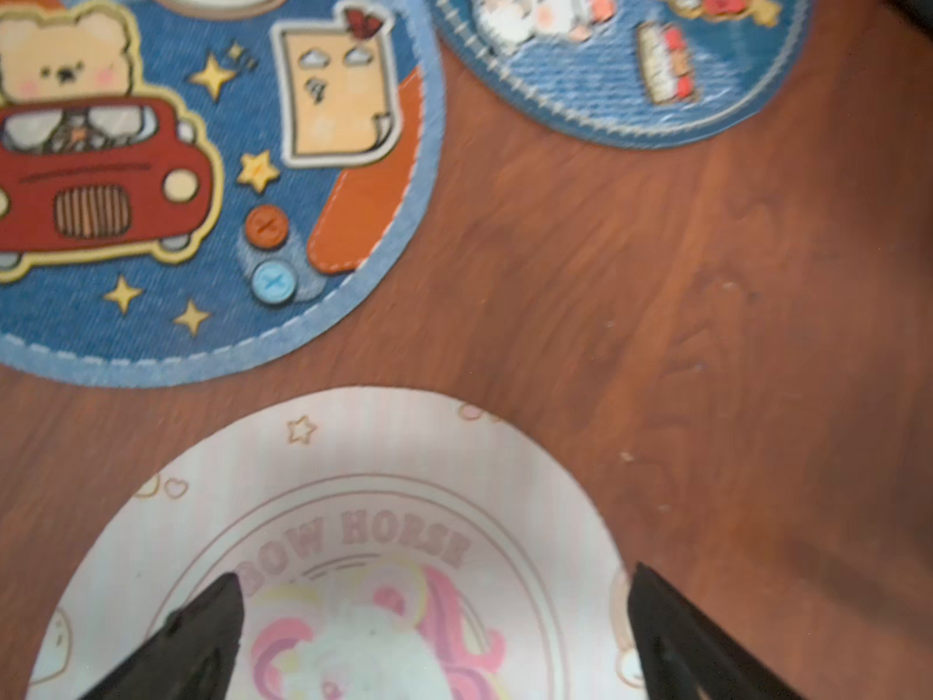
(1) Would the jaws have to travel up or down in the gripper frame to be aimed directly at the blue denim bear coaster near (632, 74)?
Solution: up
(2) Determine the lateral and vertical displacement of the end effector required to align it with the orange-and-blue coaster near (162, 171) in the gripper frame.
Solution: left: 3.4 inches, then up: 3.2 inches
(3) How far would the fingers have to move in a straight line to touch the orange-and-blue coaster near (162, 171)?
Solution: ~5.4 inches
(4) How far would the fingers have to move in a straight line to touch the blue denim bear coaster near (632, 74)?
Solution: ~7.0 inches
